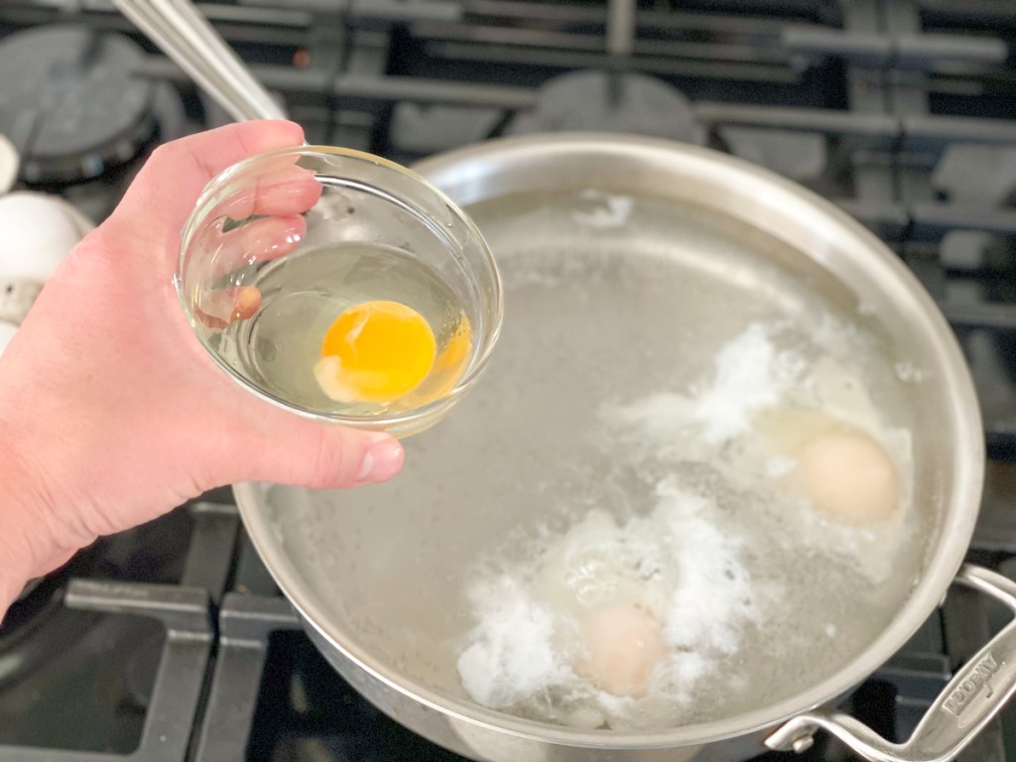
**Estimate depth: the clear glass bowl rim near x=405, y=172.
Options: 45.9 centimetres | 65.2 centimetres**
45.9 centimetres

**How far does the small glass bowl near x=317, y=222 lie from the point of view of this shot?
Options: 47.1 centimetres | 73.2 centimetres**
47.1 centimetres

**how far away is point x=704, y=550 from the camera in this shot
Options: 69.3 centimetres | 47.0 centimetres**
47.0 centimetres

